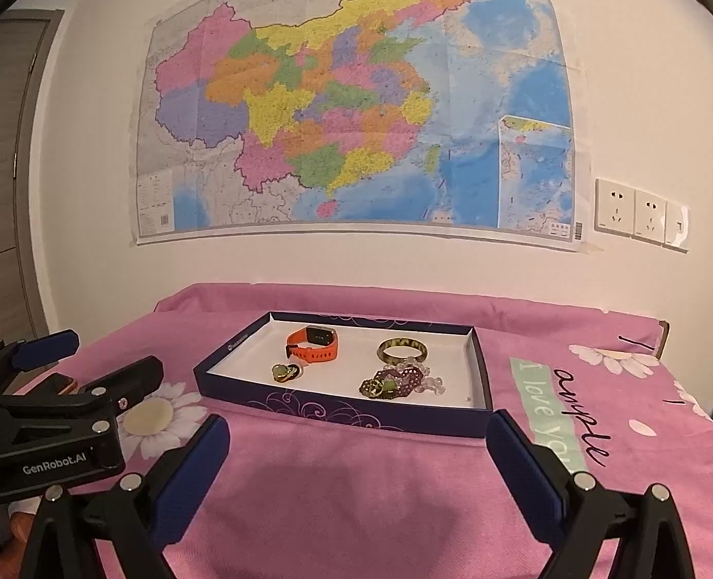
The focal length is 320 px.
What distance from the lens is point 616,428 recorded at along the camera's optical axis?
0.702 feet

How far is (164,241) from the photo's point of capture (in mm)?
622

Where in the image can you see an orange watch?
(314, 344)

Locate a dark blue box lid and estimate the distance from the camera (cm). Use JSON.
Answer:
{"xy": [354, 410], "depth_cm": 25.6}

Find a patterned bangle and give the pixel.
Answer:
(402, 351)

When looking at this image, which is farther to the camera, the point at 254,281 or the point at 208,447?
the point at 254,281

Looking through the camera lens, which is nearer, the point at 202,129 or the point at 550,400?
the point at 550,400

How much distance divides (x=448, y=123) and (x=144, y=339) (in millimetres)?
602

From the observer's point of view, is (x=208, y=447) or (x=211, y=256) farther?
(x=211, y=256)

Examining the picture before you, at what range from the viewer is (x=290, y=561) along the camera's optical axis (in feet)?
0.430

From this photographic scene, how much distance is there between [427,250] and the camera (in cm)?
49.9

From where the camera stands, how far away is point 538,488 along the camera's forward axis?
61mm

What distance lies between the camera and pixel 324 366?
0.364 m

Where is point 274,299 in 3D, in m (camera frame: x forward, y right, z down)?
(0.558, -0.148, 0.016)

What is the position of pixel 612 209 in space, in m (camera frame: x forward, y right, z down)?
(0.392, 0.430, -0.154)

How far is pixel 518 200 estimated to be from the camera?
442 mm

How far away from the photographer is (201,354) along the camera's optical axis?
1.290 feet

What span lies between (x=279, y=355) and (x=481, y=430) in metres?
0.262

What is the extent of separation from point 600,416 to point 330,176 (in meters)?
0.510
